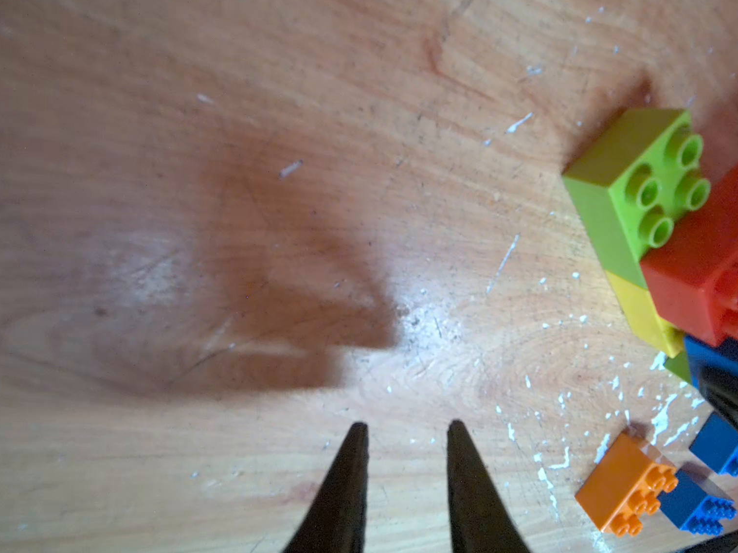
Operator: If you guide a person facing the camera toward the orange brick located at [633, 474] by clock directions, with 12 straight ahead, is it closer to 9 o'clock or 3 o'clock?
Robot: 9 o'clock
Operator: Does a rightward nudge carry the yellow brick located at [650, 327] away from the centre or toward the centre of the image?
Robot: away from the centre
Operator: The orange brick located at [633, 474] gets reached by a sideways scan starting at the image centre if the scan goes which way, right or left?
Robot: right
